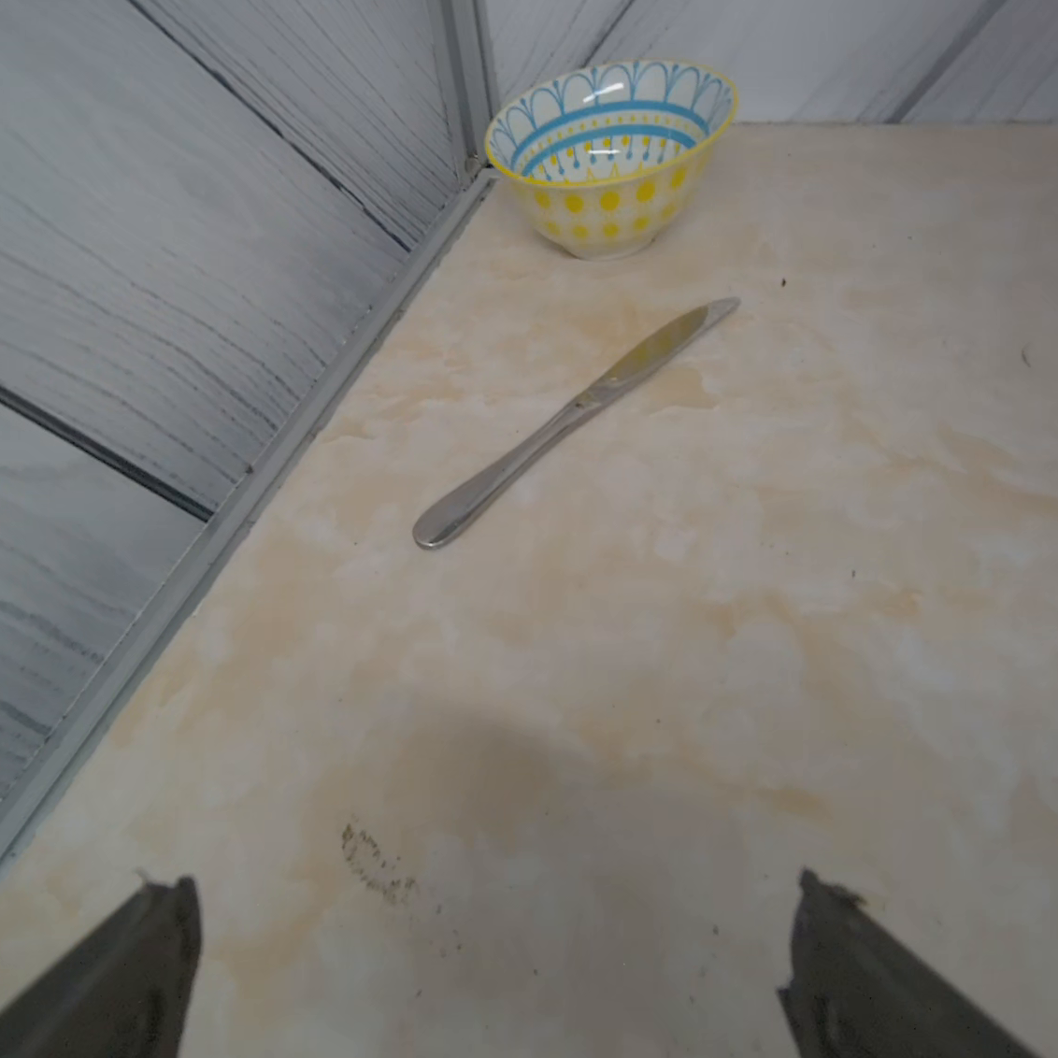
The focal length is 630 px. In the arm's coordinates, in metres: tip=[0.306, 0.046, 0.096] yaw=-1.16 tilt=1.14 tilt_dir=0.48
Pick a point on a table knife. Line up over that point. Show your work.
Table knife: pixel (577, 417)
Going straight down, the gripper lands at: (513, 965)
Gap right in the picture ≈ 0.041 m
Gap up in the picture ≈ 0.191 m
Picture right, in the arm's axes = (cos(yaw), sin(yaw)) = (cos(-1.16), sin(-1.16)) = (0.399, -0.917)
Picture up, in the arm's axes = (-sin(yaw), cos(yaw)) = (0.917, 0.399)
Move = gap right × picture right + gap up × picture up = 0.041 × (0.399, -0.917) + 0.191 × (0.917, 0.399) = (0.192, 0.039) m
New position = tip + move = (0.306, 0.046) + (0.192, 0.039) = (0.498, 0.085) m
Distance to move = √(0.192² + 0.039²) = 0.196 m
Lined up before moving (within 0.02 m)? 0.196 ≥ 0.02, so no
